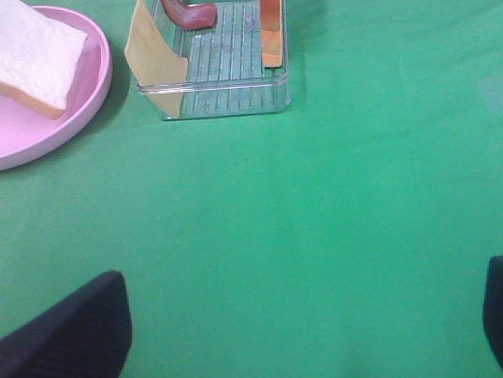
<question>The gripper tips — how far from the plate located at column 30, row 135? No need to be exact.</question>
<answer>40 centimeters</answer>
